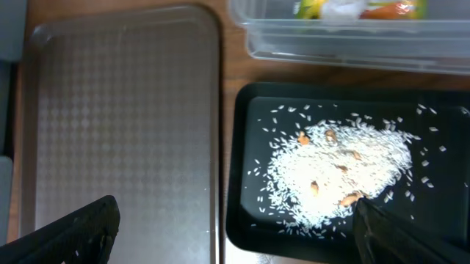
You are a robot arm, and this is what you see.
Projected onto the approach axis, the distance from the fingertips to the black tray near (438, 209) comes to 5.2 in.
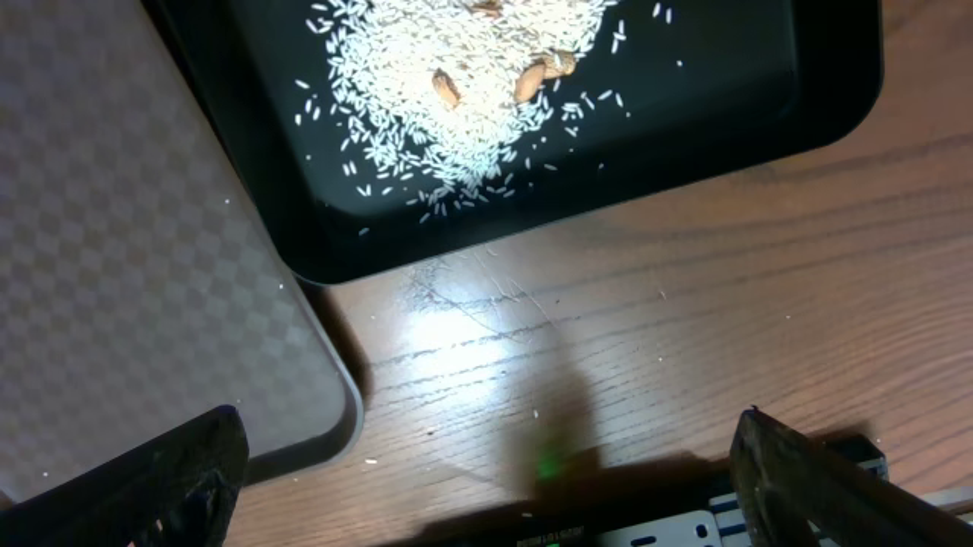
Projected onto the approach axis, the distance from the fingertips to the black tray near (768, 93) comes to 7.2 in.
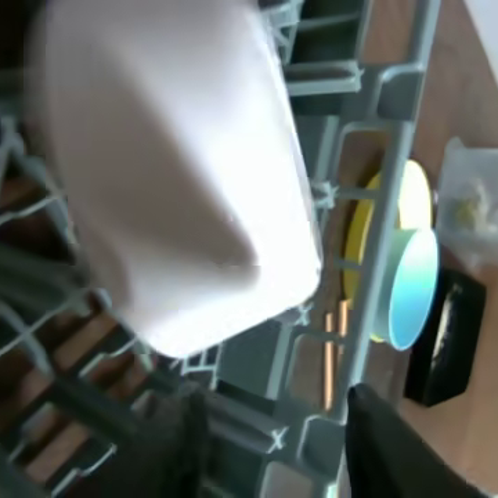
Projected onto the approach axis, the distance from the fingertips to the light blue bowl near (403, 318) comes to 12.4 in.
